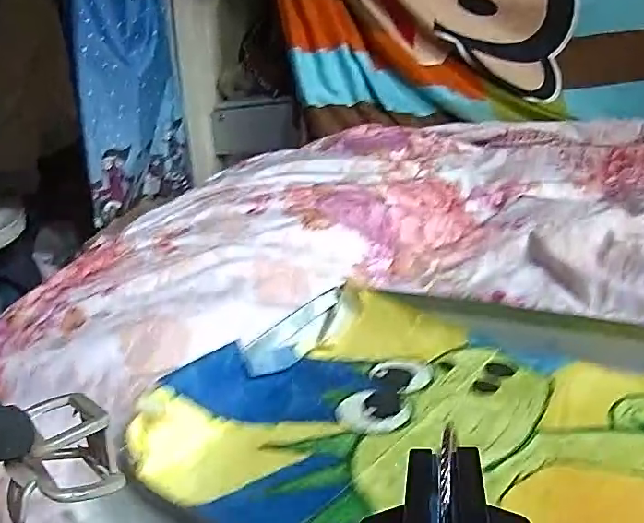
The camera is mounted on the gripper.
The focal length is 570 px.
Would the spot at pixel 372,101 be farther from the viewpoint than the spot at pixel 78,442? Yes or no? yes
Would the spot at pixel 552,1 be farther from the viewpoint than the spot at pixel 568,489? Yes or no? yes
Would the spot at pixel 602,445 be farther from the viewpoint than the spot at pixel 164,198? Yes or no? no
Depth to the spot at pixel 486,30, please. ~4.5 ft
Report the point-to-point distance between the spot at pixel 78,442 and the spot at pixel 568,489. ~0.8 ft
